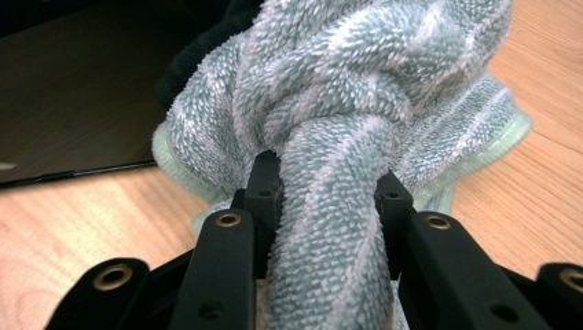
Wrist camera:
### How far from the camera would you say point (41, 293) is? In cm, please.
About 10.4 centimeters

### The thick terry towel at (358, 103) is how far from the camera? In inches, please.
About 3.3 inches

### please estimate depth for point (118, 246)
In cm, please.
About 11.3 centimeters

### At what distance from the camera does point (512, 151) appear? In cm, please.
About 15.2 centimeters

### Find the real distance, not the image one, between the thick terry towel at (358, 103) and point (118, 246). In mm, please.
About 101 millimeters

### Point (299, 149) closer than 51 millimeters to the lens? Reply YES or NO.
NO

